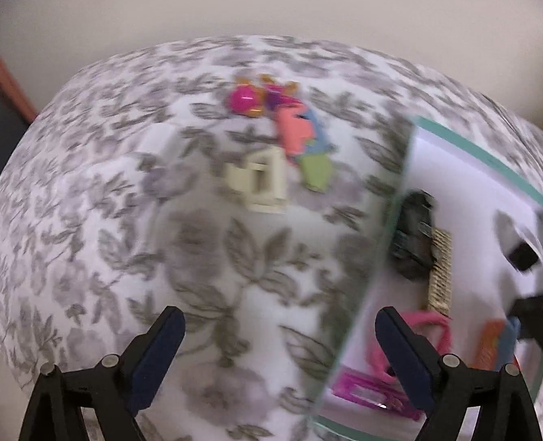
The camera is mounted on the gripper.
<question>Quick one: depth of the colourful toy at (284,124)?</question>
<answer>Roughly 23.4 centimeters.</answer>
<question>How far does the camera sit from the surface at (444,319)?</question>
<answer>Roughly 13.3 centimeters.</answer>
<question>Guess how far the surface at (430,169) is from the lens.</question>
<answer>It's about 21.8 centimeters away.</answer>
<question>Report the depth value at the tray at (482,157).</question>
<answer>Somewhere near 19.9 centimeters.</answer>
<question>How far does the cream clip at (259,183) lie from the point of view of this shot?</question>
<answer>Maybe 20.0 centimeters.</answer>
